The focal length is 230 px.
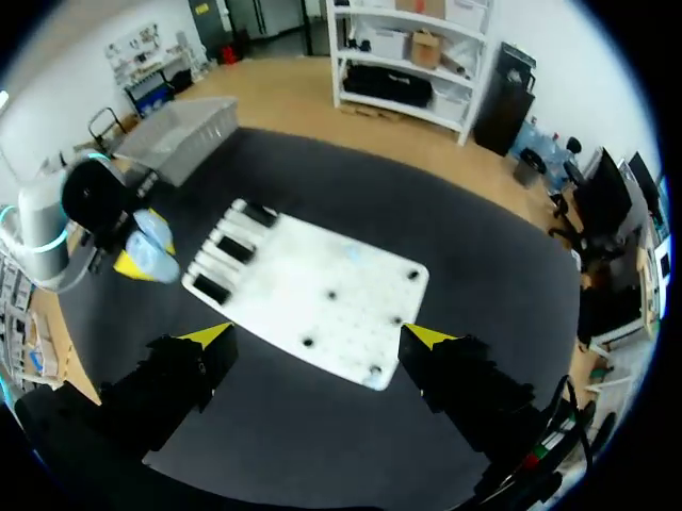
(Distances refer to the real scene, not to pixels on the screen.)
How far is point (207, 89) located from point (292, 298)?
3632 mm

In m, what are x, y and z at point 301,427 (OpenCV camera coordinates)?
(-0.028, 0.201, 0.193)

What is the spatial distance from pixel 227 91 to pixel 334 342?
3.184 metres

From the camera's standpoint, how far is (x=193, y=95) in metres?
2.364

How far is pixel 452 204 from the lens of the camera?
31.2 centimetres

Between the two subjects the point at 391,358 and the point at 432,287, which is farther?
the point at 432,287

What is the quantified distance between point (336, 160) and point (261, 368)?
1.098 feet

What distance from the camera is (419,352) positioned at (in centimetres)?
8.8

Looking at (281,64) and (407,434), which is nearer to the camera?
(407,434)

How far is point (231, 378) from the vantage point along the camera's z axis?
0.220 meters

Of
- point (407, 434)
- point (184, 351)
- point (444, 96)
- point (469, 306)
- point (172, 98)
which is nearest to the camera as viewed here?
point (184, 351)

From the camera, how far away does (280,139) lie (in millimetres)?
407

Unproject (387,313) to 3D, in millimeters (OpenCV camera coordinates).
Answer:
(70, 74, 245)

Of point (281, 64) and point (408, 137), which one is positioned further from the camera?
point (281, 64)

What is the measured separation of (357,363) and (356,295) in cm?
7.9

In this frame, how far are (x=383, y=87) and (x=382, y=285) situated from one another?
187.1 cm

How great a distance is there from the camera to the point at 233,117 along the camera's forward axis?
42.8 cm

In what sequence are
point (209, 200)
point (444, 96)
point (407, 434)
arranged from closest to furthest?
point (407, 434), point (209, 200), point (444, 96)

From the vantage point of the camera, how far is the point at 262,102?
188.6 centimetres

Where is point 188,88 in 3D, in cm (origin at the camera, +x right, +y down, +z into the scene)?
(-238.4, -276.1, 259.7)

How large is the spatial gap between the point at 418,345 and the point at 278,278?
0.206 meters

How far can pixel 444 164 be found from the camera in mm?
1371

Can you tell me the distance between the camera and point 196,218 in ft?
1.075
